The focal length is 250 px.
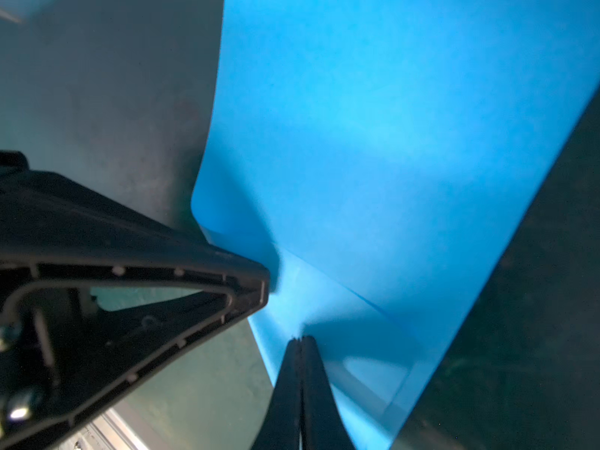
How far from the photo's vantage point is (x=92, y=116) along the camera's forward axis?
0.130 metres

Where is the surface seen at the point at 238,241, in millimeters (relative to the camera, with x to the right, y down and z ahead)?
(-25, 6, 103)

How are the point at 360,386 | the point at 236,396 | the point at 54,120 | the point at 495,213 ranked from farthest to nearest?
1. the point at 54,120
2. the point at 236,396
3. the point at 360,386
4. the point at 495,213

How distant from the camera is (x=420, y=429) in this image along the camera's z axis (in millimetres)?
88

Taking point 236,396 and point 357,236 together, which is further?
point 236,396

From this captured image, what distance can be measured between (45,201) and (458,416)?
0.422 feet

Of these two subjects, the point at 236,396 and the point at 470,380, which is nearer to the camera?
the point at 470,380

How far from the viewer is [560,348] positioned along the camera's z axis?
66mm

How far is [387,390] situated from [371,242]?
4.9 centimetres

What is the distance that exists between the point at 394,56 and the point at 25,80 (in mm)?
225

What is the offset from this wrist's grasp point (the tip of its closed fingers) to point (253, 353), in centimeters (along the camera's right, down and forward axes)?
(-1.8, 0.8, 1.8)

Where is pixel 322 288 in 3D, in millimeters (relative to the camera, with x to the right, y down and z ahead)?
(8, 20, 90)

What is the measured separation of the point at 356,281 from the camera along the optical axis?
0.273 feet

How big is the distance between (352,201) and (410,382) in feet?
0.189

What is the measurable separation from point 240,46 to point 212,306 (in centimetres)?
8.0

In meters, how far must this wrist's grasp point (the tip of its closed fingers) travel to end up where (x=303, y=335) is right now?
0.007

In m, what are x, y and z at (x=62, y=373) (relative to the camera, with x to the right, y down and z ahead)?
(-0.062, 0.036, 0.067)

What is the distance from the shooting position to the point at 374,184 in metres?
0.072

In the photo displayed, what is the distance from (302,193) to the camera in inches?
3.29

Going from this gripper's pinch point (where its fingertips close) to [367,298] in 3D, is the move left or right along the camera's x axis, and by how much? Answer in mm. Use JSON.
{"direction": "right", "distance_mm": 24}

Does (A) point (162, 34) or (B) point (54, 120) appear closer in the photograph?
(A) point (162, 34)

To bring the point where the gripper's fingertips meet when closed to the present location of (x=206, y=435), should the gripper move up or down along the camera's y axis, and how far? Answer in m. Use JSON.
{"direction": "down", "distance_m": 0.065}

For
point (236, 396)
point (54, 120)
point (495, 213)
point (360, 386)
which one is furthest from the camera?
point (54, 120)

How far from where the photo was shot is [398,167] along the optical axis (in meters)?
0.068

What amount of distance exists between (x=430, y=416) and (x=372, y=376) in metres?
0.020

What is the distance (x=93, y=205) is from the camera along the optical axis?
0.237ft

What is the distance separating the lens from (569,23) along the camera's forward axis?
4.8cm
